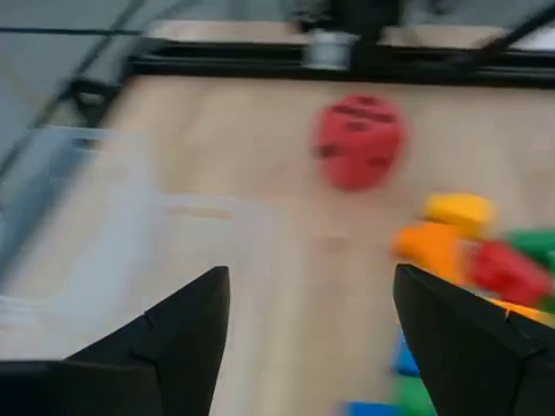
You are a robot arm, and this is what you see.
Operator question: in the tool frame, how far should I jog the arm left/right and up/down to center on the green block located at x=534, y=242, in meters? right by 0.231 m; down by 0.088 m
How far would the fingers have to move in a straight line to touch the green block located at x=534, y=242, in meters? 0.330 m
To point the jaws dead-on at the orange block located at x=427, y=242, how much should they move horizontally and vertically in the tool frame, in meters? right by 0.131 m; down by 0.089 m
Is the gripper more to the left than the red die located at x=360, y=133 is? yes
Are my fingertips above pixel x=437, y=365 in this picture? yes
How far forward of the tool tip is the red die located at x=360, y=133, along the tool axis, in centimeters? 28.5 cm
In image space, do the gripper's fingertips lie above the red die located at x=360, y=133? no
